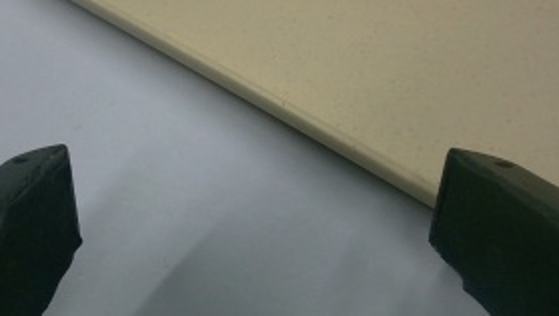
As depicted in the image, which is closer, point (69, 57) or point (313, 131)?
point (313, 131)

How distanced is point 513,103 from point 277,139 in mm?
73

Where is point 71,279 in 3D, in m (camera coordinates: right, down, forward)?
(-0.063, 0.036, 0.122)

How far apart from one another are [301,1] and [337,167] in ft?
0.22

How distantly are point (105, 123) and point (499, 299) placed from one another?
0.419 feet

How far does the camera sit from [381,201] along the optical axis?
0.13 metres

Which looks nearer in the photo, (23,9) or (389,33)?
(389,33)

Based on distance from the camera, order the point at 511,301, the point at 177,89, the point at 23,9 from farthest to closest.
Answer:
1. the point at 23,9
2. the point at 177,89
3. the point at 511,301

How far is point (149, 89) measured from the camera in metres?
0.16

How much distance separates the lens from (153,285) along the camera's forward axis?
121 millimetres

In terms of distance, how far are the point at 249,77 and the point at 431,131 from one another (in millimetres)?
61

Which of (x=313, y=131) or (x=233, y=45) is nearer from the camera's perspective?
(x=313, y=131)

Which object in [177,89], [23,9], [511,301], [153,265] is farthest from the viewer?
[23,9]

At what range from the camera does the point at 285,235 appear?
0.13m

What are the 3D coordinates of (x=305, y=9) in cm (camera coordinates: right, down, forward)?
(0.9, -5.4, 16.4)

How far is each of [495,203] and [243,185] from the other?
0.240 ft

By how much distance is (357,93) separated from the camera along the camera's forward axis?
146 millimetres

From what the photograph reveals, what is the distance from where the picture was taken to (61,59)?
0.17 metres

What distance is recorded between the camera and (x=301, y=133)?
0.14 meters

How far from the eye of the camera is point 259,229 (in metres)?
0.13

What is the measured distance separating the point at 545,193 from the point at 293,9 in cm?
11.1

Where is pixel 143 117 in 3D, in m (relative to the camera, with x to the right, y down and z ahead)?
(-0.048, -0.015, 0.150)

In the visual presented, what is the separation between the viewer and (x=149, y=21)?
0.542 feet
